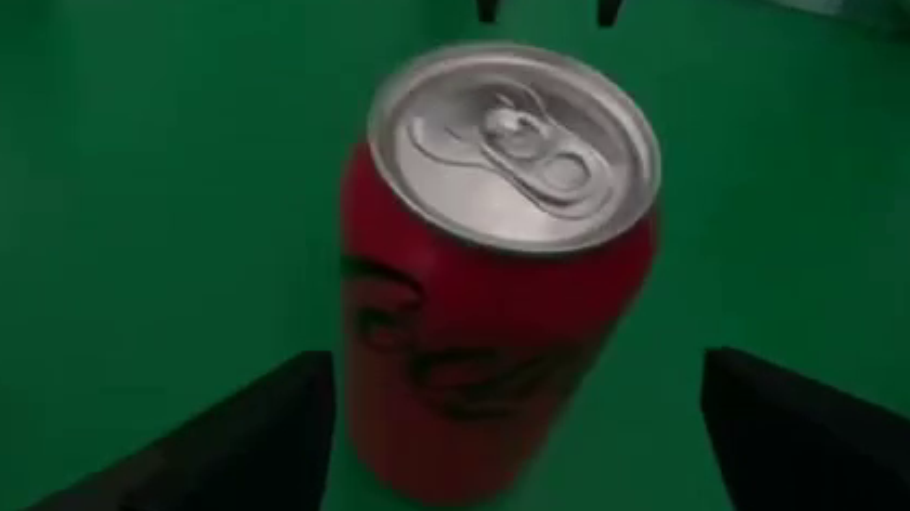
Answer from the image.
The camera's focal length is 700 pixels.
How far does the can at (488, 299) sit to either side of the jaws? Reply in plain English.
Answer: Looks like 0.3 centimeters left.
Camera-to-can at (488, 299) range? Reply in plain English.
Answer: About 12.2 centimeters from the camera.
